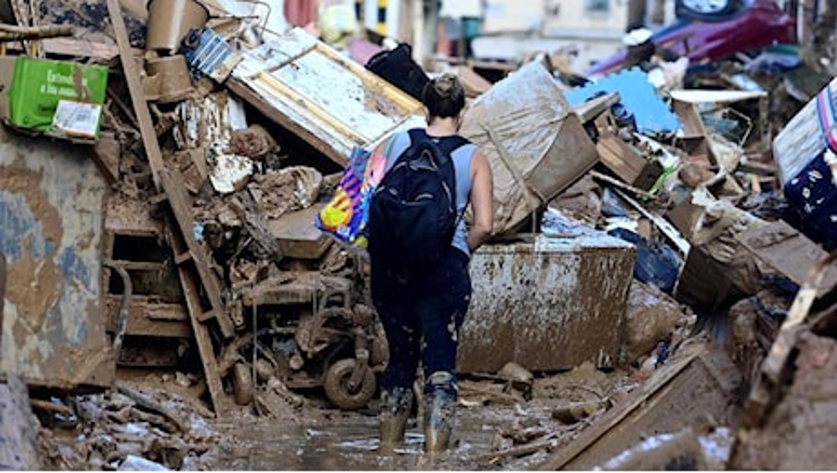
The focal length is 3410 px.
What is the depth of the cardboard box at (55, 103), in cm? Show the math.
Edges: (6, 90), (104, 103)
Real span ≈ 36.2 cm
Span in pixels = √((104 - 6)² + (103 - 90)²) = 99 px
Depth = focal length × real span / span in pixels = 3410 × 36.2 / 99 = 1246.9 cm
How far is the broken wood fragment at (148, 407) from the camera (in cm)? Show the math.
Edges: (115, 384), (188, 429)
Real span ≈ 39.4 cm
Span in pixels = √((188 - 115)² + (429 - 384)²) = 86 px
Depth = focal length × real span / span in pixels = 3410 × 39.4 / 86 = 1562.3 cm
